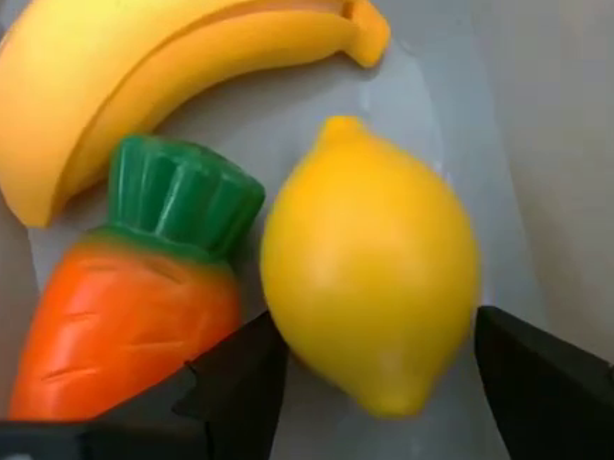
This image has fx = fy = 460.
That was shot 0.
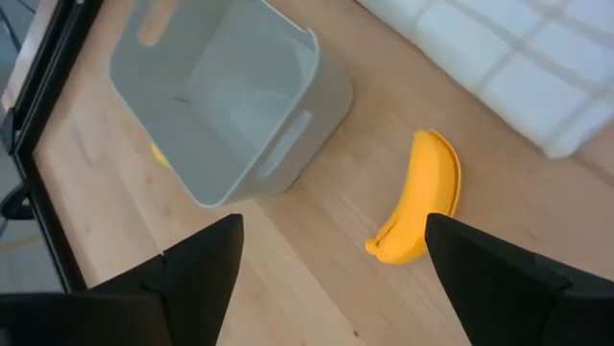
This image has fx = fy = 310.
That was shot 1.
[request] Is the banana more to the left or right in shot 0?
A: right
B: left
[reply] B
